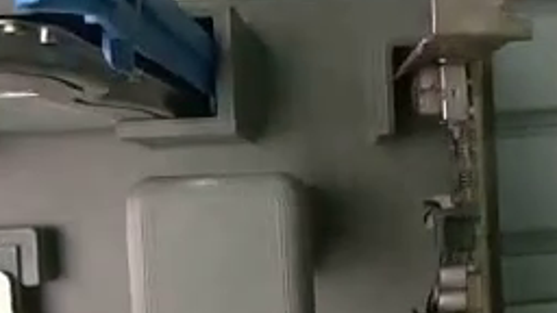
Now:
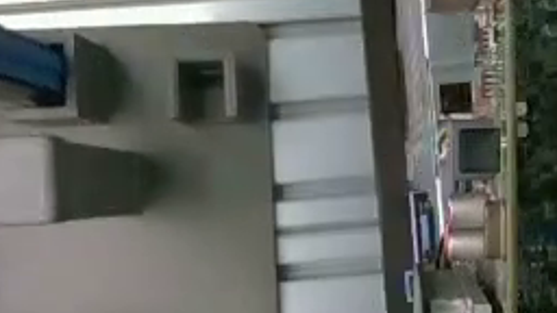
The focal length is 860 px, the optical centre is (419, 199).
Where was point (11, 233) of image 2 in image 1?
[114, 308]
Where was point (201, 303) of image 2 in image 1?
out of view
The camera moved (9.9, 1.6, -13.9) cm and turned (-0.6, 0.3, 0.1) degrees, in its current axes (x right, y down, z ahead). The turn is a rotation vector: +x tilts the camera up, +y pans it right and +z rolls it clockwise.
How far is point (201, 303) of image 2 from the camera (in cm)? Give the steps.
Match in image 1: out of view, so can't triangulate
Depth: about 42.2 cm
